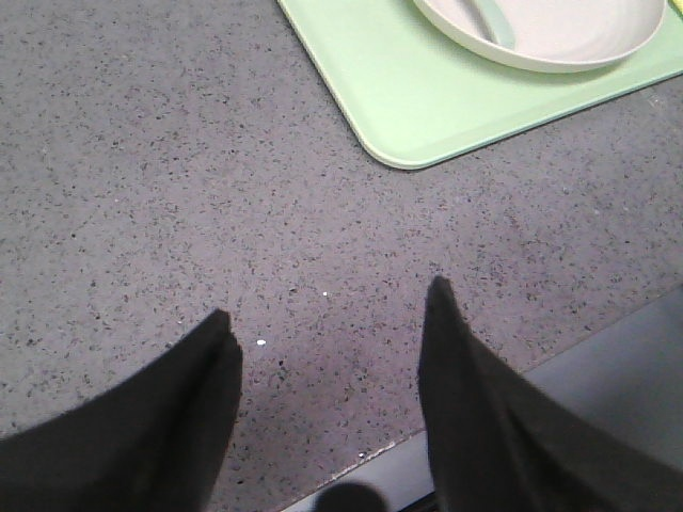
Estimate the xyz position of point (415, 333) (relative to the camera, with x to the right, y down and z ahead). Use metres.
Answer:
(0.042, 0.058, 0.299)

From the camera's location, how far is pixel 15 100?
13.27 inches

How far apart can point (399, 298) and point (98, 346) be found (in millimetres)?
165

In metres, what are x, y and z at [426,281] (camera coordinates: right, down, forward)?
(0.050, 0.029, 0.315)

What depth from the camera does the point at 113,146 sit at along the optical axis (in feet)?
1.086

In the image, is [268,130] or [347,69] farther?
[347,69]

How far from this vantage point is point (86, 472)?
0.204ft

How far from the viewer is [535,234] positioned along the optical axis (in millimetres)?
340

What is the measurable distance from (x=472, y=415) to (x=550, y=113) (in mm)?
341

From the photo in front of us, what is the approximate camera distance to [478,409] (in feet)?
0.292

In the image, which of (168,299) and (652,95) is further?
(652,95)

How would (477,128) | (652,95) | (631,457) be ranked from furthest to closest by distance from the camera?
(652,95) > (477,128) > (631,457)

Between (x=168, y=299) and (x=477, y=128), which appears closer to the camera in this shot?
(x=168, y=299)

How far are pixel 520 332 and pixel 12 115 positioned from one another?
339 mm

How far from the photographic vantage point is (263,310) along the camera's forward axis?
0.295 m

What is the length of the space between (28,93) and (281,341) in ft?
0.762

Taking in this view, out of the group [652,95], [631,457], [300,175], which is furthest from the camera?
[652,95]

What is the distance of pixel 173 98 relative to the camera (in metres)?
0.354

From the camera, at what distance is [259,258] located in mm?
309

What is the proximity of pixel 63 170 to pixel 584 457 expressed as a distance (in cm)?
32.8

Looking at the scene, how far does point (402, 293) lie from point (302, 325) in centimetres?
6.2

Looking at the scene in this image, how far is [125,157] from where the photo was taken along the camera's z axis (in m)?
0.328

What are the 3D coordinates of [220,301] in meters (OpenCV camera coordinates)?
(-0.069, 0.039, 0.294)
